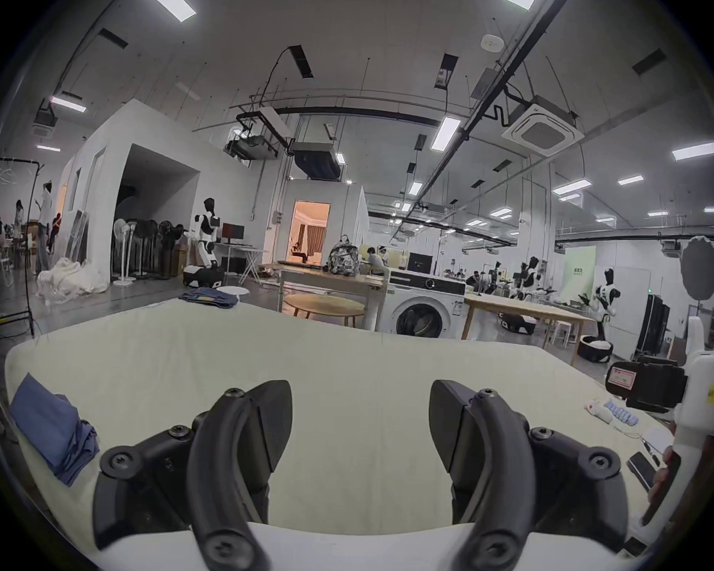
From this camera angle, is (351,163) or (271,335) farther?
(351,163)

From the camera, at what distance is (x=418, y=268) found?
809.9cm

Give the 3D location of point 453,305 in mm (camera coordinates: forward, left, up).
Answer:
(1513, -708, -147)

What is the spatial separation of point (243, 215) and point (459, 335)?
625.3 cm

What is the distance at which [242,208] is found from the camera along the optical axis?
18.181 feet

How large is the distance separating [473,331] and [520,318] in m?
1.035

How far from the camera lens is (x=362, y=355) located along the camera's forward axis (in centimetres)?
74.6

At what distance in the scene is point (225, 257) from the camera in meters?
4.879

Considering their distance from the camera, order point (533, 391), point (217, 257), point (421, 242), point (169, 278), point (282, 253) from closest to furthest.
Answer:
point (533, 391) → point (169, 278) → point (217, 257) → point (282, 253) → point (421, 242)

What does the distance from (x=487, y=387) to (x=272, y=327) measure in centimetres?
81.8

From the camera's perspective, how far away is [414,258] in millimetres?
8124

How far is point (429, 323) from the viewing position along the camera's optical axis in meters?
1.594

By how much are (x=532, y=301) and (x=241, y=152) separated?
7906 mm

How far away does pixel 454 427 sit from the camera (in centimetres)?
10.3

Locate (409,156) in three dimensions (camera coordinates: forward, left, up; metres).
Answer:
(7.516, -2.070, 5.062)

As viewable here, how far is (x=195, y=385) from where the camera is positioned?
14.62 inches

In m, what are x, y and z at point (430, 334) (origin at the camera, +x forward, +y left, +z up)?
(1.607, -0.560, -0.379)

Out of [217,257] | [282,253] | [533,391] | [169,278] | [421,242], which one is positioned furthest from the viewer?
[421,242]

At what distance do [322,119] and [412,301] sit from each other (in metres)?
6.991

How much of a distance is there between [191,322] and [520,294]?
5111mm

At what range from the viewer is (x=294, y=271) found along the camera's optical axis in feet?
5.331

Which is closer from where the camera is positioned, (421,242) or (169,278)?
(169,278)
